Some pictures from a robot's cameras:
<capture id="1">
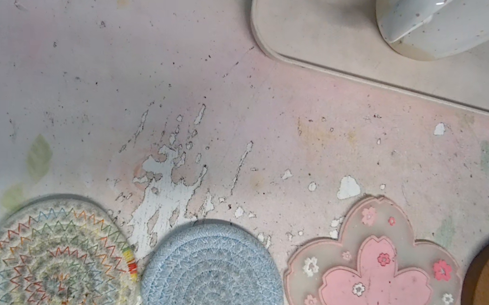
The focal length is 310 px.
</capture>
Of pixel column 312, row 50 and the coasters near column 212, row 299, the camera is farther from pixel column 312, row 50.
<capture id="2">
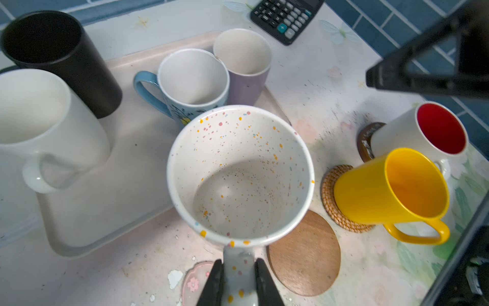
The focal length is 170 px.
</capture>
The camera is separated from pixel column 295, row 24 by 39.3 centimeters.
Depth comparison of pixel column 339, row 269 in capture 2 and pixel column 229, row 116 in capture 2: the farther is pixel column 339, row 269 in capture 2.
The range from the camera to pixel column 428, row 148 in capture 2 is 25.3 centimeters.
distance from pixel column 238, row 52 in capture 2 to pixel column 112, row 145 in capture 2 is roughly 23.2 centimeters
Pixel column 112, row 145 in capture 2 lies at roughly 25.9 centimeters from the camera.
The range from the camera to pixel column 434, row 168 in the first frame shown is 29.1 centimeters.
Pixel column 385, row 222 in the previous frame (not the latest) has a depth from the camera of 27.2 centimeters.
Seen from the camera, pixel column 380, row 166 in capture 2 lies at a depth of 21.0 centimeters.
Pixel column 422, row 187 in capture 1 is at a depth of 28.6 centimeters.
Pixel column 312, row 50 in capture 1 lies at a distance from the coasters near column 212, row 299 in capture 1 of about 19.9 centimeters.
